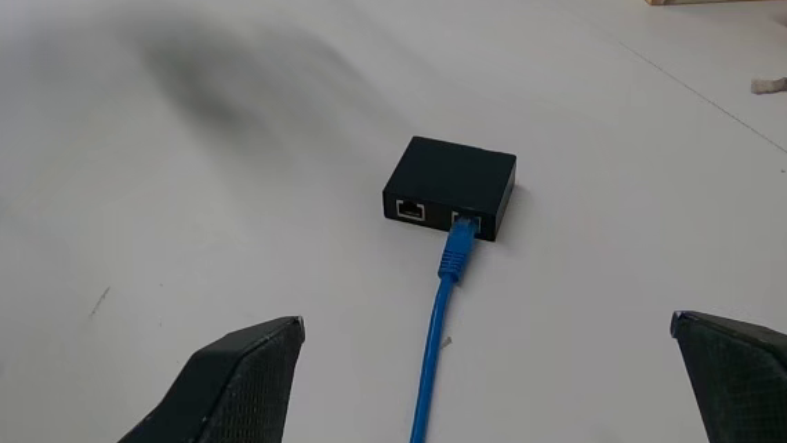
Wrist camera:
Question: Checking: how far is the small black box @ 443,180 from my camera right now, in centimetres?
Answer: 25.6 centimetres

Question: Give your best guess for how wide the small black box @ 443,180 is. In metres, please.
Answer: 0.056 metres

